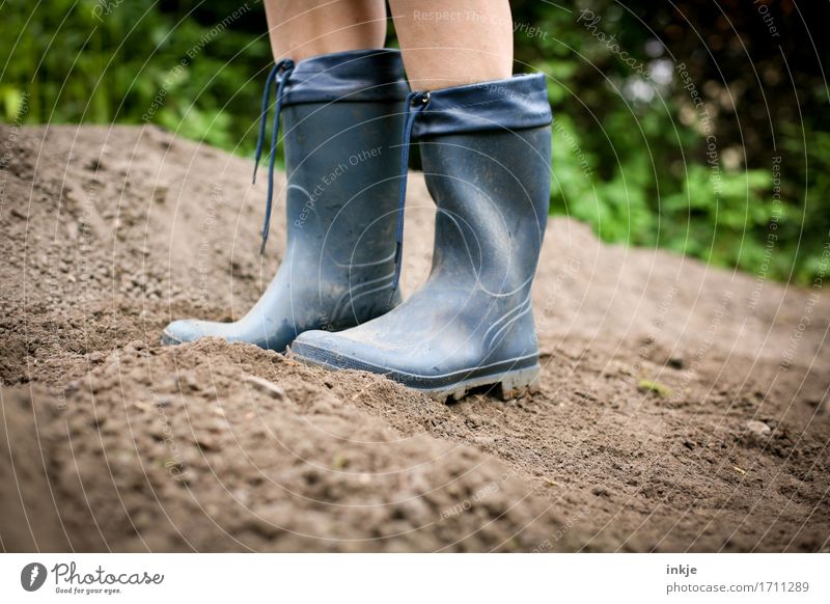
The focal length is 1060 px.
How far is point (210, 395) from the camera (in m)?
0.84
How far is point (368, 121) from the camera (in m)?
1.08
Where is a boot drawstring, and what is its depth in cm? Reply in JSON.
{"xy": [402, 196], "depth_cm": 98.8}
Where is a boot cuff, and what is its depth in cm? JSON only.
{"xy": [486, 107], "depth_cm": 97.0}
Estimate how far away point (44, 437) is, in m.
0.77
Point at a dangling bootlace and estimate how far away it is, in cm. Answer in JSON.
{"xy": [281, 80], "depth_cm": 109.9}
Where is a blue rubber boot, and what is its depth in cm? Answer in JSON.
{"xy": [469, 249], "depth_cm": 100.4}
